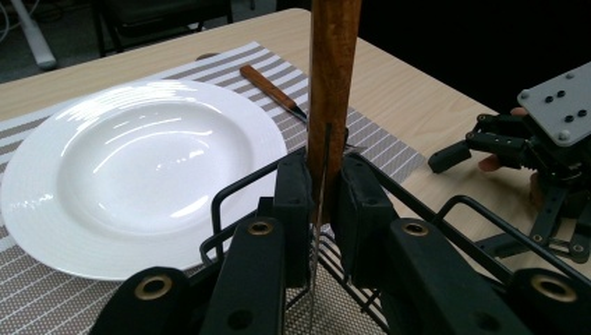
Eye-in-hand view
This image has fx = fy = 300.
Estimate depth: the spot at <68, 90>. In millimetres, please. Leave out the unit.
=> 337
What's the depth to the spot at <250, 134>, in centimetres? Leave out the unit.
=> 28.2
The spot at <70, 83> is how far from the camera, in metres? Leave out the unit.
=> 0.346
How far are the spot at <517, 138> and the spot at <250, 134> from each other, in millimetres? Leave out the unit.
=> 237
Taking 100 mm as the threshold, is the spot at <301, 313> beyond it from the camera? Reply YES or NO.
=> YES
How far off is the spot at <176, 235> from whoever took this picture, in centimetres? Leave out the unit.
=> 22.1
